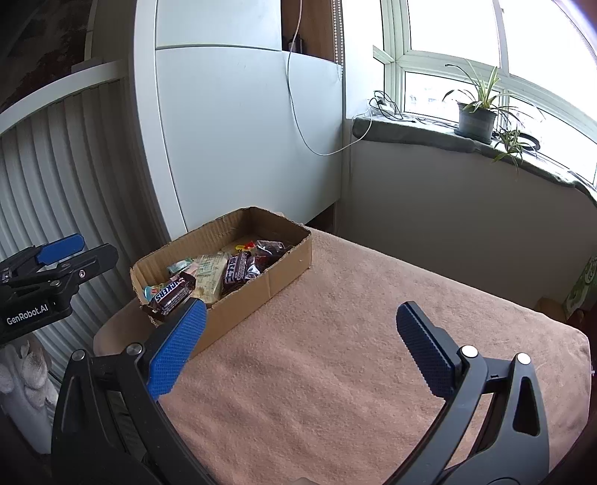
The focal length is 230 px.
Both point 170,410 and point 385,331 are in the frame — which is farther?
point 385,331

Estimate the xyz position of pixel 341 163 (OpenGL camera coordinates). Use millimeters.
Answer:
(156, 271, -821)

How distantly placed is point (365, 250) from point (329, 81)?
0.544 meters

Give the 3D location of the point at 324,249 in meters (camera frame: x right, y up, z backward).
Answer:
(0.045, -0.024, -0.418)

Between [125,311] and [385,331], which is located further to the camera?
[125,311]

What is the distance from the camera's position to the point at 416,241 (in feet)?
2.507

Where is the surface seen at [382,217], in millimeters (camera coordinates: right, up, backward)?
(306, 69, -817)

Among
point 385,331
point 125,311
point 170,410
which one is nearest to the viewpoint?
point 170,410

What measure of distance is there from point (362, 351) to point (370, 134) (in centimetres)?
68.4

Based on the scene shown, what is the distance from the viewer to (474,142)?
1.632 feet

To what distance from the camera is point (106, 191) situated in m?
0.336

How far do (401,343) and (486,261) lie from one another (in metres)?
0.640

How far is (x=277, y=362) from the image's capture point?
23.6 cm

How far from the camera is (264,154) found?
0.503 metres

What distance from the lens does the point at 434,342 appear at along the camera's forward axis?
0.214ft

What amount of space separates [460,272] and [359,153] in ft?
1.887

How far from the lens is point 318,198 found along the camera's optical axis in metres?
0.766

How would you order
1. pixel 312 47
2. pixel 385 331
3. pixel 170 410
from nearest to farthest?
1. pixel 170 410
2. pixel 385 331
3. pixel 312 47

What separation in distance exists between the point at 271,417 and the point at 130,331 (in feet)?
0.798

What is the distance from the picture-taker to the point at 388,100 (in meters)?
0.919

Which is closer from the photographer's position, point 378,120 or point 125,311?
point 125,311

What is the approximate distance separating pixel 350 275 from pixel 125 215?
466 millimetres

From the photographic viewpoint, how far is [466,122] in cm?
52.9
